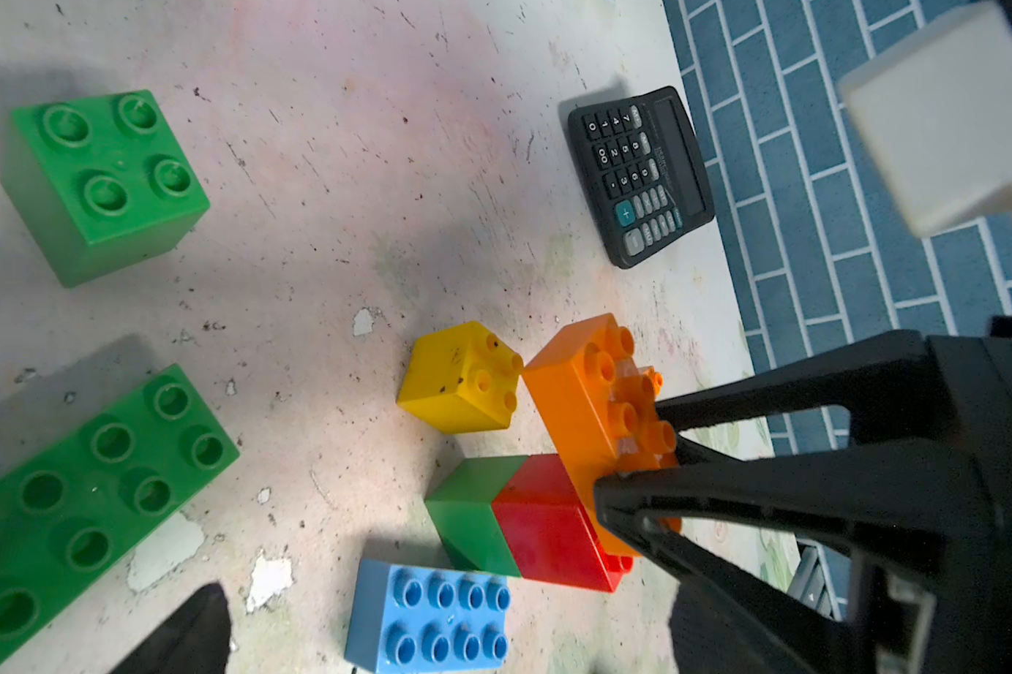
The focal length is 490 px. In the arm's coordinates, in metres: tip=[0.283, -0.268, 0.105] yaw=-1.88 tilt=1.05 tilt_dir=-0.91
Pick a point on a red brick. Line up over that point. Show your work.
Red brick: at (556, 522)
Spot straight below the gripper: (247, 547)
Offset right in the image ≈ 0.076 m
Offset up in the image ≈ 0.006 m
Image right, in the arm's axes = (cos(yaw), sin(yaw)) = (cos(-1.88), sin(-1.88)) = (-0.304, -0.953)
Image up, in the arm's axes = (-sin(yaw), cos(yaw)) = (0.953, -0.304)
Move = offset right × image right + offset up × image up = 0.076 × (-0.304, -0.953) + 0.006 × (0.953, -0.304) = (-0.017, -0.074) m
Goal = tip + move = (0.283, -0.268) + (-0.017, -0.074) = (0.266, -0.342) m
Distance to move = √((-0.017)² + (-0.074)²) = 0.076 m
Lined up to begin with (within 0.02 m)? 0.076 ≥ 0.02, so no
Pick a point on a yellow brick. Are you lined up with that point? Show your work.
Yellow brick: at (461, 381)
Spot straight below the gripper: (247, 547)
Offset right in the image ≈ 0.059 m
Offset up in the image ≈ 0.052 m
Image right, in the arm's axes = (cos(yaw), sin(yaw)) = (cos(-1.88), sin(-1.88)) = (-0.304, -0.953)
Image up, in the arm's axes = (-sin(yaw), cos(yaw)) = (0.953, -0.304)
Move = offset right × image right + offset up × image up = 0.059 × (-0.304, -0.953) + 0.052 × (0.953, -0.304) = (0.032, -0.072) m
Goal = tip + move = (0.283, -0.268) + (0.032, -0.072) = (0.315, -0.340) m
Distance to move = √(0.032² + (-0.072)²) = 0.079 m
Lined up (within 0.02 m)? 0.079 ≥ 0.02, so no
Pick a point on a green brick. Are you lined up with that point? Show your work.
Green brick: at (468, 522)
Spot straight below the gripper: (247, 547)
Offset right in the image ≈ 0.078 m
Offset up in the image ≈ 0.004 m
Image right, in the arm's axes = (cos(yaw), sin(yaw)) = (cos(-1.88), sin(-1.88)) = (-0.304, -0.953)
Image up, in the arm's axes = (-sin(yaw), cos(yaw)) = (0.953, -0.304)
Move = offset right × image right + offset up × image up = 0.078 × (-0.304, -0.953) + 0.004 × (0.953, -0.304) = (-0.020, -0.076) m
Goal = tip + move = (0.283, -0.268) + (-0.020, -0.076) = (0.263, -0.344) m
Distance to move = √((-0.020)² + (-0.076)²) = 0.079 m
Lined up (within 0.02 m)? 0.079 ≥ 0.02, so no
